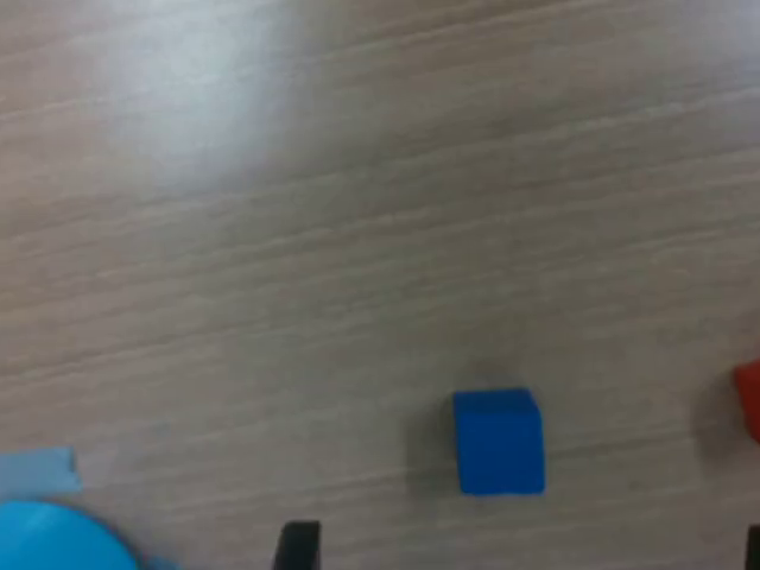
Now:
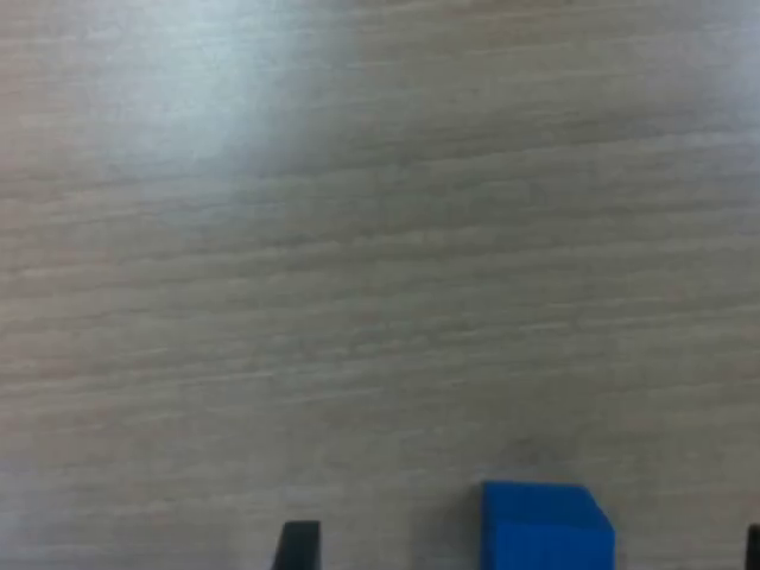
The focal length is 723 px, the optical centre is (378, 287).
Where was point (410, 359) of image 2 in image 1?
[390, 309]
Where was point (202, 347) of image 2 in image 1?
[236, 316]
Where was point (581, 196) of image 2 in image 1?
[505, 176]
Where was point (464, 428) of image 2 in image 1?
[435, 355]
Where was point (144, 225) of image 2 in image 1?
[182, 230]
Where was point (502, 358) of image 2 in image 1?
[458, 301]
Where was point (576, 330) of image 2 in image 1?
[510, 276]
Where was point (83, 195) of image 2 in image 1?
[134, 212]
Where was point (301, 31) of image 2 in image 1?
[282, 72]
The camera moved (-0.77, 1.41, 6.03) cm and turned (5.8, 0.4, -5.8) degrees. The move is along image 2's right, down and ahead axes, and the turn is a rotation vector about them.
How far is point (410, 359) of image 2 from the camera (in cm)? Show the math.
In image 1: (390, 309)
Lens distortion: small
With the camera's turn undone = (390, 309) rotated by (-5.8, -0.4, 5.8) degrees = (379, 383)
Shift in x = 379 - 410 = -31 px
Pixels from centre = 379 - 378 = 1 px
Depth = (focal length * move right - pixels from centre * move ahead) / shift = (723 * (-0.77) - 1 * 6.03) / (-31) = (-556.71 - 6.03) / (-31) = -562.74 / (-31) = 18.2 cm
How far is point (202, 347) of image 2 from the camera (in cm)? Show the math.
In image 1: (236, 316)
Lens distortion: small
With the camera's turn undone = (236, 316) rotated by (-5.8, -0.4, 5.8) degrees = (224, 375)
Shift in y = 375 - 347 = 28 px
Pixels from centre = 375 - 287 = 88 px
Depth = (focal length * move down - pixels from centre * move ahead) / shift = (723 * 1.41 - 88 * 6.03) / 28 = (1019.43 - 530.64) / 28 = 488.79 / 28 = 17.5 cm
